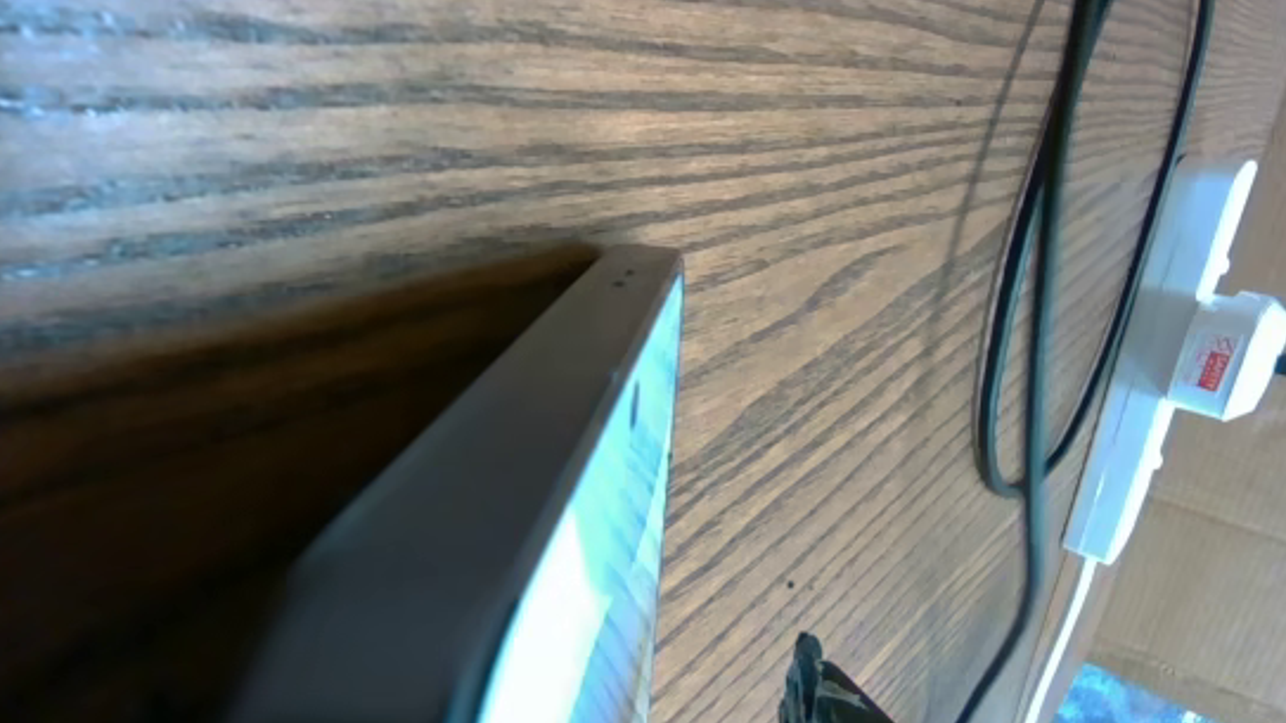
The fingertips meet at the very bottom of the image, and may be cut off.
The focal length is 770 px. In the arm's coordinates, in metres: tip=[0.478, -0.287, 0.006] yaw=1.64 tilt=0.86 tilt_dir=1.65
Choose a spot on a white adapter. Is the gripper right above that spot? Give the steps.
White adapter: at (1204, 340)
Spot straight below the gripper: (572, 634)
Offset right in the picture ≈ 0.344 m
Offset up in the picture ≈ -0.039 m (measured in the arm's xy plane; from this camera angle, the point appears above the landing spot)
Picture right, in the arm's axes = (cos(yaw), sin(yaw)) = (cos(1.64), sin(1.64)) = (-0.069, 0.998)
Picture up, in the arm's axes = (-sin(yaw), cos(yaw)) = (-0.998, -0.069)
Move = offset right * picture right + offset up * picture up = 0.344 * (-0.069, 0.998) + (-0.039) * (-0.998, -0.069) = (0.015, 0.346) m
New position = tip + move = (0.478, -0.287) + (0.015, 0.346) = (0.493, 0.059) m
Length of the move = sqrt(0.015^2 + 0.346^2) = 0.346 m
Lined up (within 0.02 m)? 0.346 >= 0.02, so no
